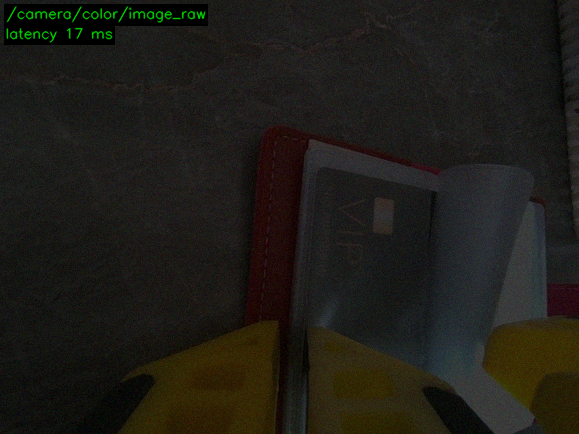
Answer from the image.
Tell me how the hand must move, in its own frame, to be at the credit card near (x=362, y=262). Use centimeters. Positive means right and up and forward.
(2.2, 1.4, 2.1)
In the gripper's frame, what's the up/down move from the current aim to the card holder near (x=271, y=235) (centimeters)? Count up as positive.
2.6
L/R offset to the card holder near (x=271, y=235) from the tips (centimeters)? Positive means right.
-0.5
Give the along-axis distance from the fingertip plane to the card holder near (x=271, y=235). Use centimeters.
1.5
